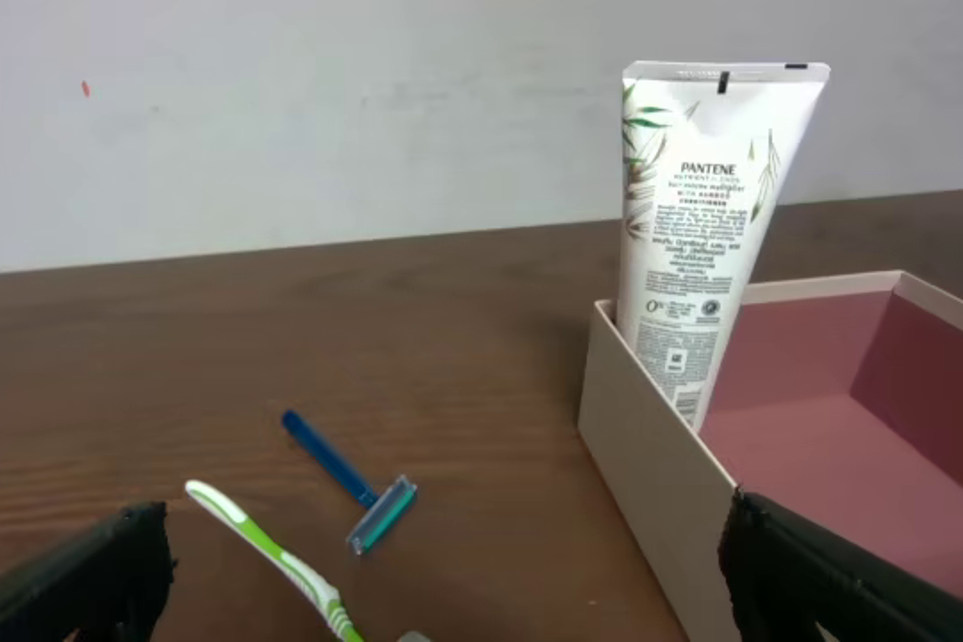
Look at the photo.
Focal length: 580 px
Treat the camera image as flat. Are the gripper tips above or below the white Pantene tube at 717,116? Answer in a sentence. The gripper tips appear below the white Pantene tube at 717,116 in the camera image.
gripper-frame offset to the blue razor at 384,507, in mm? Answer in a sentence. Move 26 mm left, 147 mm down and 158 mm forward.
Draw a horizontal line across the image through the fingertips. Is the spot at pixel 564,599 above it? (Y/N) N.
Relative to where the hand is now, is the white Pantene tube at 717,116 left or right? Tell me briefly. Right, judging by the image.
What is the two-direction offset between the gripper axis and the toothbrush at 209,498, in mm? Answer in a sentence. Shift 120 mm left and 147 mm down.
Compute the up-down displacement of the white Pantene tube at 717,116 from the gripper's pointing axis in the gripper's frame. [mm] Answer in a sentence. You need 45 mm up.
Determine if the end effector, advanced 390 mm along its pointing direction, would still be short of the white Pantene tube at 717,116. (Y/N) N
